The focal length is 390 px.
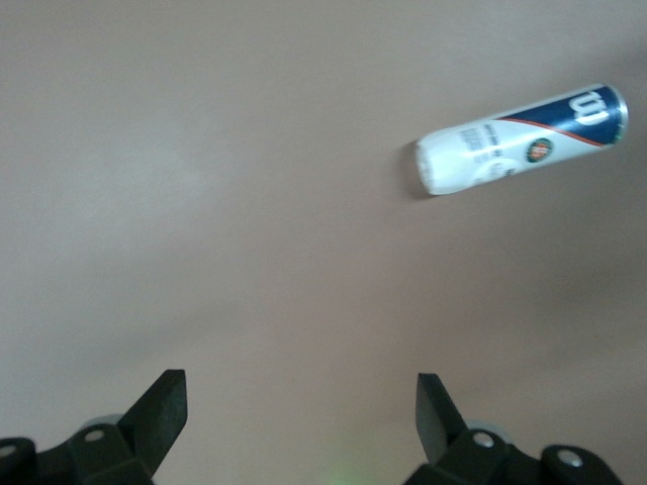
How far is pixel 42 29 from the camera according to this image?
1.522 feet

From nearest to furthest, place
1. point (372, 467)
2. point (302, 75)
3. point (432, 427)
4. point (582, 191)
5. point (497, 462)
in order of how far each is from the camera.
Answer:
point (497, 462), point (432, 427), point (302, 75), point (582, 191), point (372, 467)

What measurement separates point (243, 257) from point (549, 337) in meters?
0.454

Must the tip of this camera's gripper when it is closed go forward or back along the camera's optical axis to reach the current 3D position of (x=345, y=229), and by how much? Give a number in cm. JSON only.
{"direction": "forward", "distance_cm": 36.1}

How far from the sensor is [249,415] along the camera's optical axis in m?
0.605

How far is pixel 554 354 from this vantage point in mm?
570

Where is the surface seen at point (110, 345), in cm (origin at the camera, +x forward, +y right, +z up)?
(57.5, -32.0, -14.6)

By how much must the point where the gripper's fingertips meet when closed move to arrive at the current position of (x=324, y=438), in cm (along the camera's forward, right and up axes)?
(45.0, 0.6, -23.9)

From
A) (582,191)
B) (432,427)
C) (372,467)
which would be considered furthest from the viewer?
(372,467)

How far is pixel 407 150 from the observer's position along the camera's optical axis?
49.7cm

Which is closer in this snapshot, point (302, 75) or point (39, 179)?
point (302, 75)

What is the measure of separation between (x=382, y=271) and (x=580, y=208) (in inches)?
10.81

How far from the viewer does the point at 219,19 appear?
0.458 meters

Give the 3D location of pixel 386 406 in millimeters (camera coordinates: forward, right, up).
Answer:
(598, 92, -245)

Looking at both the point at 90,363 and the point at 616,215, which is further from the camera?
the point at 90,363

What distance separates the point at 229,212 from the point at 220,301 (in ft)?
0.425

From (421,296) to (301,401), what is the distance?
0.243m

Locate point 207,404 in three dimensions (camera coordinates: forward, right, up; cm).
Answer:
(60.1, -18.3, -24.4)

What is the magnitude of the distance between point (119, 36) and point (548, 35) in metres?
0.511

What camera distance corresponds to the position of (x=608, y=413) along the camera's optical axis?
595 millimetres

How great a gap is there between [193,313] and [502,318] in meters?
0.442

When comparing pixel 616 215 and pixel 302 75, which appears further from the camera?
pixel 616 215

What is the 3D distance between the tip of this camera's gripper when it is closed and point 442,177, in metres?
0.342

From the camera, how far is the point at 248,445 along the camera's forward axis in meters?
0.620

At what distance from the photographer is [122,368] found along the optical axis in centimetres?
58.6

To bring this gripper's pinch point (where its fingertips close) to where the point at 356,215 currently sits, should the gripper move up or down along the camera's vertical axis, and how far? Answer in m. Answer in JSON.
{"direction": "up", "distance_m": 0.103}

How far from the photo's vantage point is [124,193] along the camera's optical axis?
515 millimetres
